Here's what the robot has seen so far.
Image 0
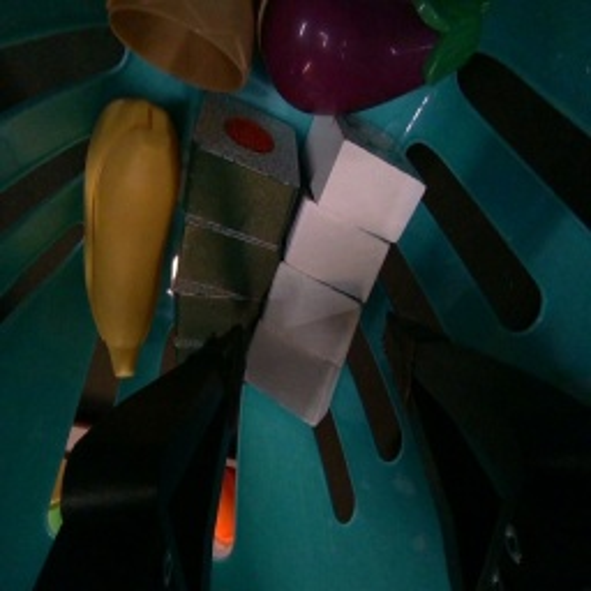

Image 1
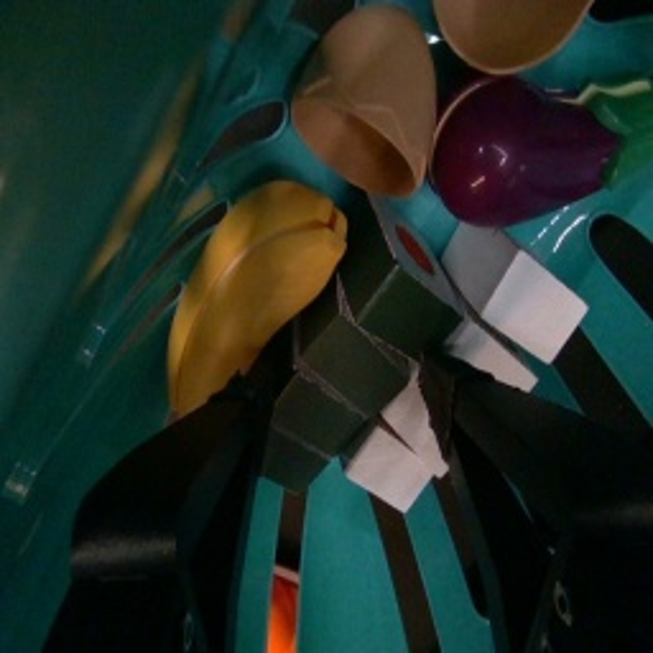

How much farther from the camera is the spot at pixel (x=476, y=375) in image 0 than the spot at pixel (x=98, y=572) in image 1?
2.4 centimeters
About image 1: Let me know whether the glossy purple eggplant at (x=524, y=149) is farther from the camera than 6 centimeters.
yes
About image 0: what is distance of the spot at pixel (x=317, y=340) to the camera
15.0 centimeters
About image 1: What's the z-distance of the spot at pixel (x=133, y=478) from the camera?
7.7 centimeters
